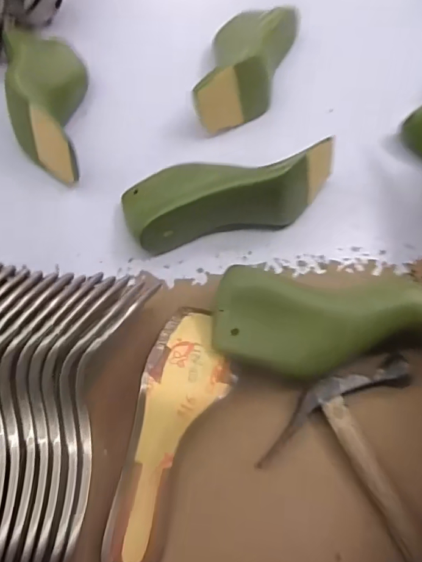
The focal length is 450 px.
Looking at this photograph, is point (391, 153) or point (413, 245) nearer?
point (413, 245)

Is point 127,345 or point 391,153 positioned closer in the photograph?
point 127,345

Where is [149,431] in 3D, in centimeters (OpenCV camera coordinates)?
(-4.8, 11.7, 35.0)

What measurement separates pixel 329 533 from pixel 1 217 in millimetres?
473

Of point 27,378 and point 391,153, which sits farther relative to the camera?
point 391,153

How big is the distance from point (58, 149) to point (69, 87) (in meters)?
0.103

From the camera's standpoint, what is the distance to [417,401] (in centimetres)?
40.3

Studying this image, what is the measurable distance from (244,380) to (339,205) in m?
0.243

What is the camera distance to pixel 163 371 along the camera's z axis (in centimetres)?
36.4

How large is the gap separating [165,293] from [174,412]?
13.0 cm

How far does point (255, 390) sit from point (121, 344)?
125 mm

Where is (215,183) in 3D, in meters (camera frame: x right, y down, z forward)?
(0.004, -0.095, 0.437)

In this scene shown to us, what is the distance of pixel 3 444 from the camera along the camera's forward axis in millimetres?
333

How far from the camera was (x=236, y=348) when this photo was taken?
1.253 ft

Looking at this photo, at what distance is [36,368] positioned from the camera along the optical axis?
0.343m

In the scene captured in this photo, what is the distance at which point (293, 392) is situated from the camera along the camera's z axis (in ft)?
1.242

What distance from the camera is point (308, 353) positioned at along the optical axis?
373 millimetres

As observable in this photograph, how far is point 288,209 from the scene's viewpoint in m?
0.470

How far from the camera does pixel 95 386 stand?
1.264 ft

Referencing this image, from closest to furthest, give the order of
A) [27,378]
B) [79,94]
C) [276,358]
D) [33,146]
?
[27,378] < [276,358] < [33,146] < [79,94]

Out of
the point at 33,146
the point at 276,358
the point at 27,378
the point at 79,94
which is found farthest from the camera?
the point at 79,94

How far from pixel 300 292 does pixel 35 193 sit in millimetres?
351

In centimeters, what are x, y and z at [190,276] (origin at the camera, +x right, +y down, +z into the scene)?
(-2.1, -0.5, 45.7)
